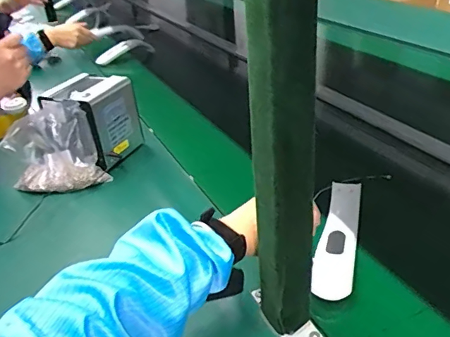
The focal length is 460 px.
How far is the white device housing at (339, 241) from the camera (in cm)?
61.3
